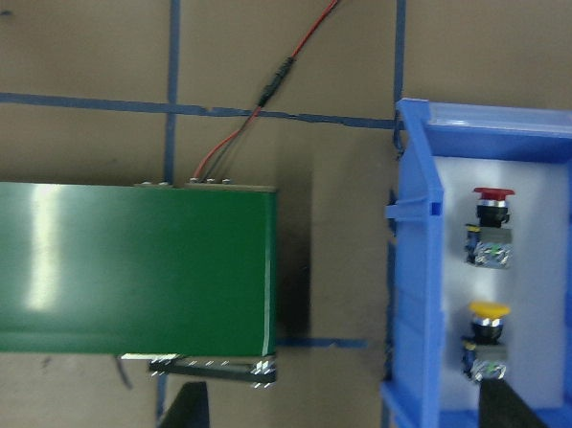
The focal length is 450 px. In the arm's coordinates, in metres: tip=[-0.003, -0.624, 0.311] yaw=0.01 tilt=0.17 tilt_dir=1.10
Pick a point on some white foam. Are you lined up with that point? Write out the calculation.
White foam: at (533, 286)
Where the gripper would land: (298, 295)
Offset right in the image ≈ 0.242 m
Offset up in the image ≈ 0.006 m
Image right, in the arm's axes = (cos(yaw), sin(yaw)) = (cos(0.01), sin(0.01)) = (1.000, 0.010)
Image up, in the arm's axes = (-sin(yaw), cos(yaw)) = (-0.010, 1.000)
Move = offset right × image right + offset up × image up = 0.242 × (1.000, 0.010) + 0.006 × (-0.010, 1.000) = (0.242, 0.008) m
New position = tip + move = (-0.003, -0.624) + (0.242, 0.008) = (0.239, -0.616) m
Length of the move = √(0.242² + 0.008²) = 0.242 m
Lined up (within 0.02 m)? 0.242 ≥ 0.02, so no
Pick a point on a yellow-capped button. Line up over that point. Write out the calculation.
Yellow-capped button: at (491, 310)
Where the gripper would land: (298, 295)
Offset right in the image ≈ 0.181 m
Offset up in the image ≈ -0.013 m
Image right, in the arm's axes = (cos(yaw), sin(yaw)) = (cos(0.01), sin(0.01)) = (1.000, 0.010)
Image up, in the arm's axes = (-sin(yaw), cos(yaw)) = (-0.010, 1.000)
Move = offset right × image right + offset up × image up = 0.181 × (1.000, 0.010) + (-0.013) × (-0.010, 1.000) = (0.181, -0.011) m
New position = tip + move = (-0.003, -0.624) + (0.181, -0.011) = (0.178, -0.635) m
Length of the move = √(0.181² + (-0.011)²) = 0.181 m
Already lined up (within 0.02 m)? 0.181 ≥ 0.02, so no
